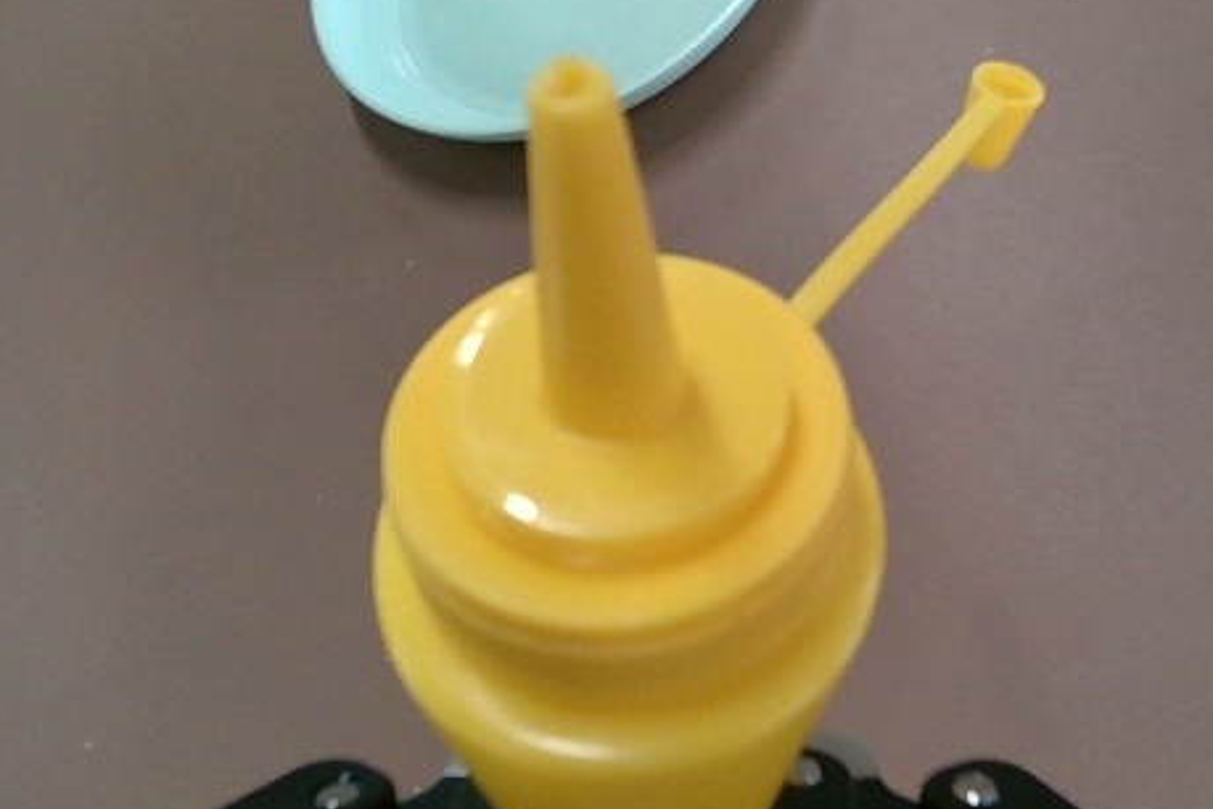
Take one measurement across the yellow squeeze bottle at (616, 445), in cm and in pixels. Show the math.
Physical span: about 4.2 cm
Opposite edges: (406, 376), (882, 534)
Span in pixels = sqrt((882 - 406)^2 + (534 - 376)^2) = 502 px
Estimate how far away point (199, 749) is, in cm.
31.8
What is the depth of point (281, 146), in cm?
40.6
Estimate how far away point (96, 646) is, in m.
0.343
